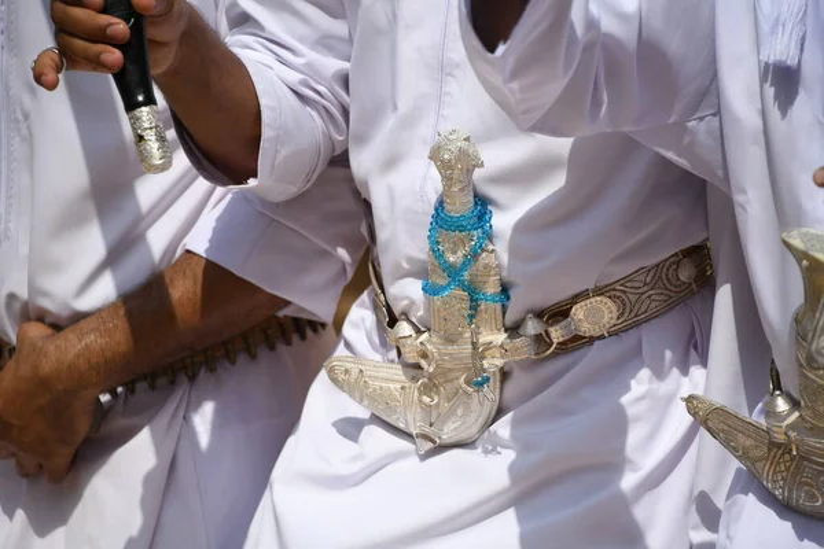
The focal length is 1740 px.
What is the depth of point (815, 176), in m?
1.484
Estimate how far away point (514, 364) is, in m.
1.759
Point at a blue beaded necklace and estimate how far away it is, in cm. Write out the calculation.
Position in the image: (468, 261)
Edges: (441, 198), (470, 325)
Apparent size = √((470 − 441)² + (325 − 198)²) = 130 px
True size ≈ 12.7 cm
Depth = focal length × true size ÷ apparent size = 1740 × 12.7 ÷ 130 = 170.0 cm
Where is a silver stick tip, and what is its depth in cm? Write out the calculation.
Position in the image: (150, 139)
Edges: (142, 107), (159, 172)
Apparent size = √((159 − 142)² + (172 − 107)²) = 67 px
True size ≈ 6.1 cm
Depth = focal length × true size ÷ apparent size = 1740 × 6.1 ÷ 67 = 158.4 cm
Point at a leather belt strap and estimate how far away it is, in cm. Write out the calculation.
Position in the image: (581, 308)
Edges: (389, 338), (710, 277)
Apparent size = √((710 − 389)² + (338 − 277)²) = 327 px
True size ≈ 32.1 cm
Depth = focal length × true size ÷ apparent size = 1740 × 32.1 ÷ 327 = 170.8 cm
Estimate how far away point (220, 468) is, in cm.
204.7
